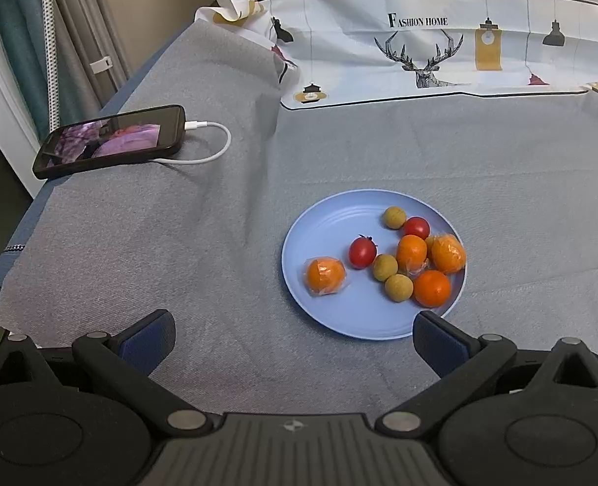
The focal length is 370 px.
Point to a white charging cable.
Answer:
(229, 138)

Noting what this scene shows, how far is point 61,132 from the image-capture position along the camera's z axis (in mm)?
318

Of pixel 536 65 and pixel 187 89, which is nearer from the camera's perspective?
pixel 187 89

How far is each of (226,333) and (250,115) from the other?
28.1cm

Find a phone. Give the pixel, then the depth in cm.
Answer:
(110, 140), 30.7 cm

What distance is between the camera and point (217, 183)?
1.204 feet

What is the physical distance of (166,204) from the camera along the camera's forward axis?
294mm

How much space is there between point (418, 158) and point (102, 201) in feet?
1.363

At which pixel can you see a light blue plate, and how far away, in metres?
[307, 240], 0.407 metres

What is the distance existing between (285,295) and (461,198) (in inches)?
10.32

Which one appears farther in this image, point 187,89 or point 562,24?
point 562,24

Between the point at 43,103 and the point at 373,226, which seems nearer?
the point at 373,226

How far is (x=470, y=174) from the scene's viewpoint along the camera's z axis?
468mm

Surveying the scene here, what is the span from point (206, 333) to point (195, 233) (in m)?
0.092

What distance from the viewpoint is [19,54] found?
58.9 centimetres

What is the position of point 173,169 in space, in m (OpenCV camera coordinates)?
(-0.113, -0.065, 0.311)

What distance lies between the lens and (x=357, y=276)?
1.242ft

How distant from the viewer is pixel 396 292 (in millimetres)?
347

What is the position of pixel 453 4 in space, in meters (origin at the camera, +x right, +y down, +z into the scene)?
(0.302, -0.457, 0.552)

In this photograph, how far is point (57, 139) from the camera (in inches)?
12.22
